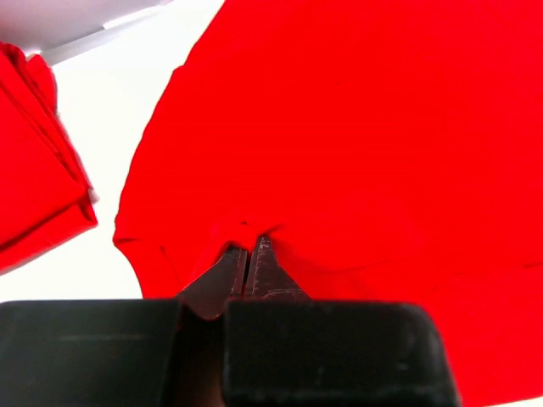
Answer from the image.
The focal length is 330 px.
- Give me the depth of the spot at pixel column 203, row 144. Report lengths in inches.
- Approx. 11.8 in
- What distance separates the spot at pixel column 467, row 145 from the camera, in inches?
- Approx. 10.8 in
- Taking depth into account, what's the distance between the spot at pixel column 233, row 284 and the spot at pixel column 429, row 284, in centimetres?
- Approx. 22.5 cm
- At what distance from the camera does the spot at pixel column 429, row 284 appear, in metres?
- Approx. 0.263 m
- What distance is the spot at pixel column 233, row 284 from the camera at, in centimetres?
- Approx. 9.0 cm
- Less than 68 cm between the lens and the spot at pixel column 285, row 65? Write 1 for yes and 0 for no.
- 1
